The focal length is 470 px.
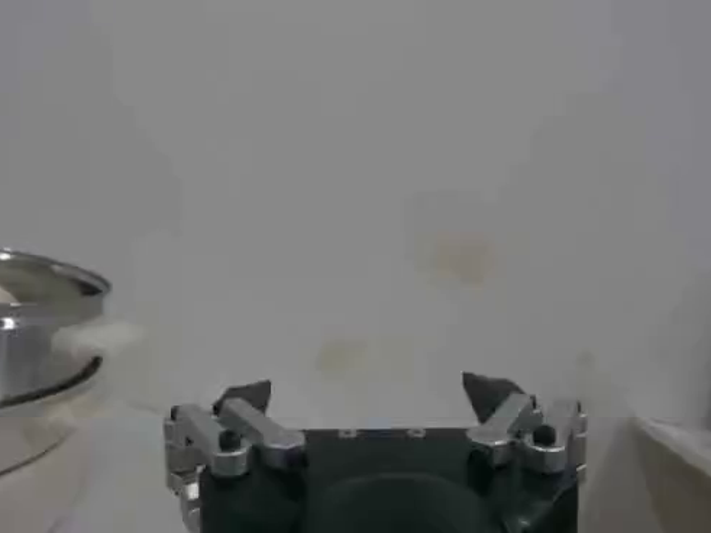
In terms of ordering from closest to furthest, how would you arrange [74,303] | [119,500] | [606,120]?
[74,303] < [119,500] < [606,120]

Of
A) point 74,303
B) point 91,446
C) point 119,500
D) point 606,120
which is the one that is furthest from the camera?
point 606,120

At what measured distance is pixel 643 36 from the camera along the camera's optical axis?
0.662 m

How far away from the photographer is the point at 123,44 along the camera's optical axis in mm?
683

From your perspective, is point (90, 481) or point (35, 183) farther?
point (35, 183)

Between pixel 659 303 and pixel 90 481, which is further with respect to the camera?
pixel 659 303

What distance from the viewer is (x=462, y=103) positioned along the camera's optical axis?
0.669 m

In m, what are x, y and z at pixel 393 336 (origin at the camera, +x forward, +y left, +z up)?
(0.694, -0.055, -0.103)

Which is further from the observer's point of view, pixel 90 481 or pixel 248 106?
pixel 248 106

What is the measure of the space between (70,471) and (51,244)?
41.2 cm

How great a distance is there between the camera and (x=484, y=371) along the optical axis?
69.8cm

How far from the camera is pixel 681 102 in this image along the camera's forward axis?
670 millimetres

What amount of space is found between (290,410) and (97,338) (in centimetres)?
38.3

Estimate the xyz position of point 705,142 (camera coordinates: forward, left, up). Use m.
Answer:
(0.675, -0.500, 0.176)

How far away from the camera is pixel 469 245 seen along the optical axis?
2.243ft

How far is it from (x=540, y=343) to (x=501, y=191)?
23.0cm

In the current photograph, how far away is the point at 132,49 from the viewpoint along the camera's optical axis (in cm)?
68.2

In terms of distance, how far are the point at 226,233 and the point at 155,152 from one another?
15.9 cm

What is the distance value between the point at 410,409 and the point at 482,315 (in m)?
0.176

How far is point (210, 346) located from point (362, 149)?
363 millimetres

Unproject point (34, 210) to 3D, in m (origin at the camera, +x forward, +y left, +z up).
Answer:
(0.705, 0.489, 0.085)

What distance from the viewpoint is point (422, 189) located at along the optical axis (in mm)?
678

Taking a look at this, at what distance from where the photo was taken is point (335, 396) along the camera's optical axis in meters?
0.700
